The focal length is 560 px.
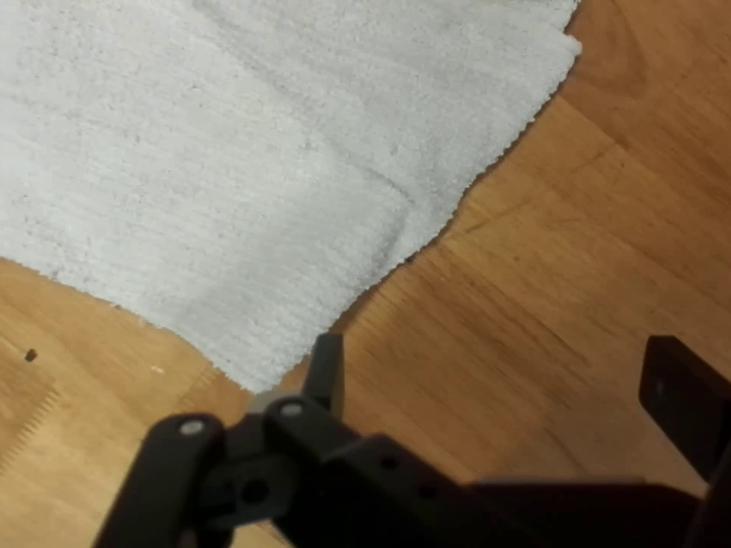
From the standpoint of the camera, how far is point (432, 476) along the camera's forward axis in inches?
3.43

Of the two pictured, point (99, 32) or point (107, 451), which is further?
point (107, 451)

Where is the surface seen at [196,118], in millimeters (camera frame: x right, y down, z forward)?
(-70, -65, 237)

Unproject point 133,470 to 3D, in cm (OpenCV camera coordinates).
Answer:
(-4.0, 3.4, 9.7)

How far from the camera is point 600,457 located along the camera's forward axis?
0.840 feet

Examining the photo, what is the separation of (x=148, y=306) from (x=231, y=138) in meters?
0.08

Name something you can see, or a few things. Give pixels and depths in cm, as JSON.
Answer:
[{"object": "cloth", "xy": [205, 153], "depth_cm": 23.9}]

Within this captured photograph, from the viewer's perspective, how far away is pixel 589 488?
0.09 m

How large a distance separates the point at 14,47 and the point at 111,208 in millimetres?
72

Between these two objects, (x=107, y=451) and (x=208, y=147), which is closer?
(x=208, y=147)

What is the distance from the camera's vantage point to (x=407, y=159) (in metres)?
0.24

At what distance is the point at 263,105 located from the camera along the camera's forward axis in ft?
0.78

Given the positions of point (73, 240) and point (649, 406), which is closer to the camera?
point (649, 406)

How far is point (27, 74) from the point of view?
235mm

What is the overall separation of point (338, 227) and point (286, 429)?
14.2 centimetres

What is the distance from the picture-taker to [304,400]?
0.12 metres

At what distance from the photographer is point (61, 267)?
248 mm

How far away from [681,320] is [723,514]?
0.19 metres
